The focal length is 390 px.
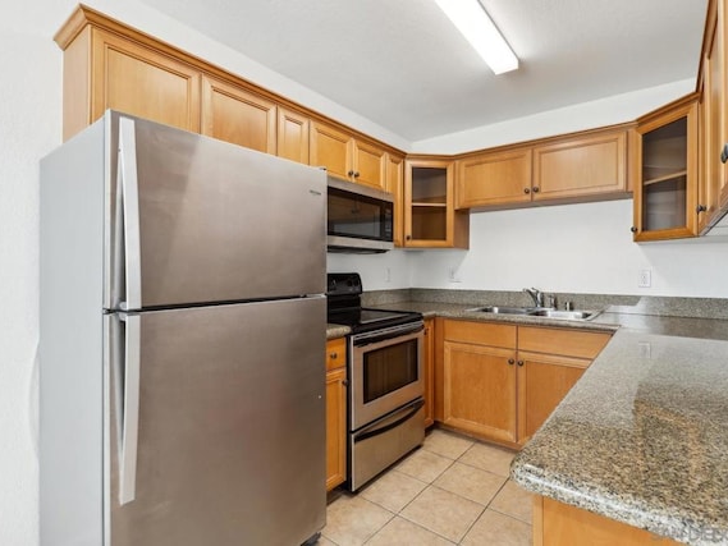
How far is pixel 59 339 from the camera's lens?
1341mm

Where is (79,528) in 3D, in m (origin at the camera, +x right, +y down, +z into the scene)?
(-0.87, 0.79, 1.21)

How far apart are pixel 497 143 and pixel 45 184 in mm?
2895

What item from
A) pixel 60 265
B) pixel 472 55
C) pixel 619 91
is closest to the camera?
pixel 60 265

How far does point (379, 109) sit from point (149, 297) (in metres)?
2.31

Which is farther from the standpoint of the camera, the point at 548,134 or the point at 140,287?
the point at 548,134

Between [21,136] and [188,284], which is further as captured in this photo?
[21,136]

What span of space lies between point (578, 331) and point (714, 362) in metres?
1.05

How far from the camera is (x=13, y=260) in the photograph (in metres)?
1.45

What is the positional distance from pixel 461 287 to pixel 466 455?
1361 mm

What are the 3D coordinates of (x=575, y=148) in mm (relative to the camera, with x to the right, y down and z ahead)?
(1404, -825, 2551)

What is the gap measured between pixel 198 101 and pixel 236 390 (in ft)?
4.02

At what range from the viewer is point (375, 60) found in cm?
223

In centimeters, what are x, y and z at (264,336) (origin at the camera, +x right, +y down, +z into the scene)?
(-37, 24, 146)

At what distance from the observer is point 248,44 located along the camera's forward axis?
6.92ft

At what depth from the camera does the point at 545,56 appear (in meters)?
2.16

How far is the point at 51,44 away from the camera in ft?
5.04

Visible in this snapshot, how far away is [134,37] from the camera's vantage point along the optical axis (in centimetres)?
148

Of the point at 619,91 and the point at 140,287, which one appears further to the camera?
the point at 619,91

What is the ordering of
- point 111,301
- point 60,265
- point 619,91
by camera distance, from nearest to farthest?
1. point 111,301
2. point 60,265
3. point 619,91

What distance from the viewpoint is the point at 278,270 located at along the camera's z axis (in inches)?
59.6

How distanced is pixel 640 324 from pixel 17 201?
2904mm

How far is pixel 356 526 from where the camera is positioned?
1.84 meters
